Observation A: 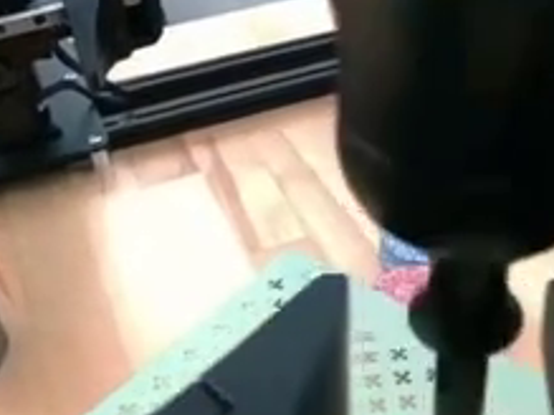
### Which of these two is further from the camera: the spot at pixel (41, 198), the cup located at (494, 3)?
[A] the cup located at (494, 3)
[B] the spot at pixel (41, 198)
[B]

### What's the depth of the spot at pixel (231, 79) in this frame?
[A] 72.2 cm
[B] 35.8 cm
[A]

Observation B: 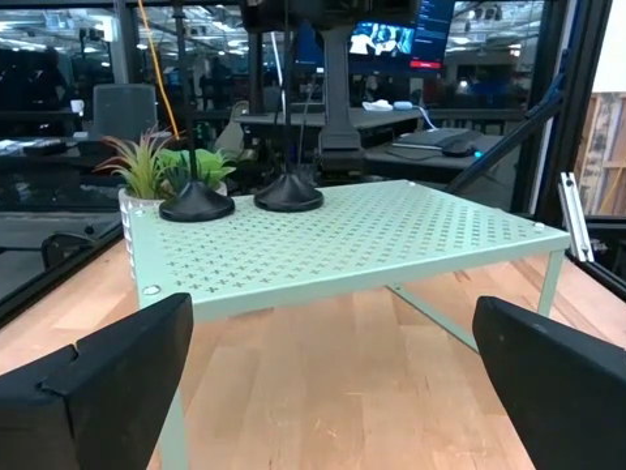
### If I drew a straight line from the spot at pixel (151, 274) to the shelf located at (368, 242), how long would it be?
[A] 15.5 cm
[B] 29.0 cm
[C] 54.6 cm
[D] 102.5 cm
[A]

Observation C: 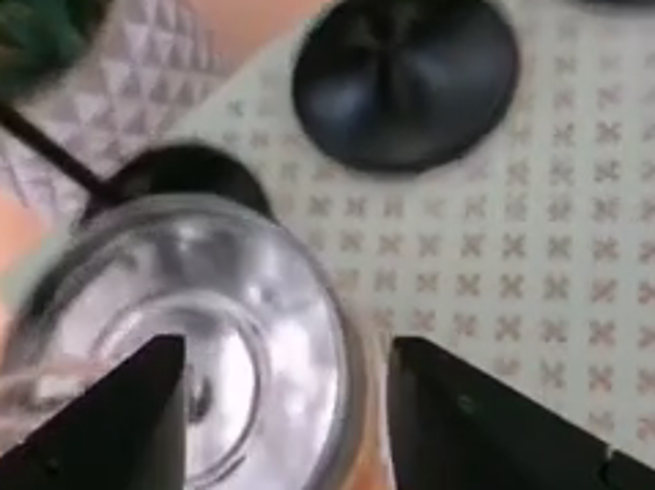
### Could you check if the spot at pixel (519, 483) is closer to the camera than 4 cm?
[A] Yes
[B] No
[B]

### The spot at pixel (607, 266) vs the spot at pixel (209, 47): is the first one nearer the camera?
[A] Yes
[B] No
[A]

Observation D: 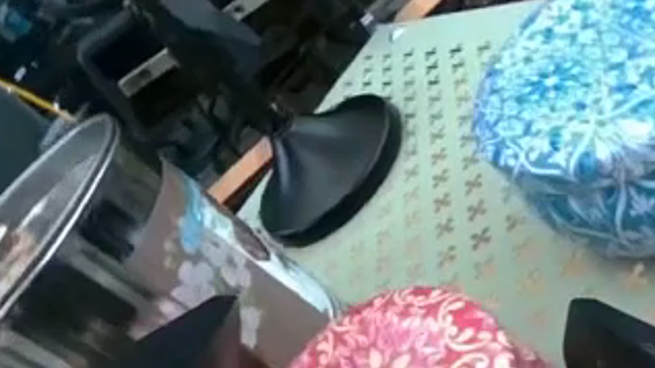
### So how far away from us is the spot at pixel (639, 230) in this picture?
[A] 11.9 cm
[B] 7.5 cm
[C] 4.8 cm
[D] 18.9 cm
[A]

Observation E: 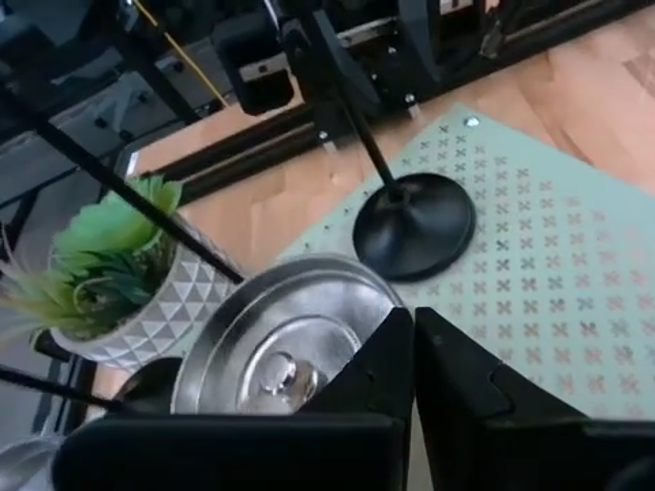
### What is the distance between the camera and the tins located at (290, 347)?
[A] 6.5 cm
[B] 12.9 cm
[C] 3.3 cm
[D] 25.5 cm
[B]

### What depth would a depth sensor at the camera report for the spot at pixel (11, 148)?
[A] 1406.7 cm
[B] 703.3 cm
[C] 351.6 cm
[C]

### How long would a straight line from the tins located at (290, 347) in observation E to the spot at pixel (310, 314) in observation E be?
1.1 cm

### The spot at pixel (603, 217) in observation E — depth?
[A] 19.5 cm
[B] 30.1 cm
[A]

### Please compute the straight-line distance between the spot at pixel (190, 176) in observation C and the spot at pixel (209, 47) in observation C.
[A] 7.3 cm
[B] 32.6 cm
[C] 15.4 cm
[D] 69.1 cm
[C]

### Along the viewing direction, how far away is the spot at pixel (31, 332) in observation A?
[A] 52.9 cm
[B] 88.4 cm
[A]

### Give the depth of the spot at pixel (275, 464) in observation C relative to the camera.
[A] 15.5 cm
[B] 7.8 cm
[A]

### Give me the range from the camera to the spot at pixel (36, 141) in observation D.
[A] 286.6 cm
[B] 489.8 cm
[A]

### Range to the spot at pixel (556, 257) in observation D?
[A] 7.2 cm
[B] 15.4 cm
[B]

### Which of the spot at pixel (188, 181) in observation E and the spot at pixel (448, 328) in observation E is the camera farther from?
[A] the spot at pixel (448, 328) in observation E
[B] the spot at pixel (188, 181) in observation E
[B]

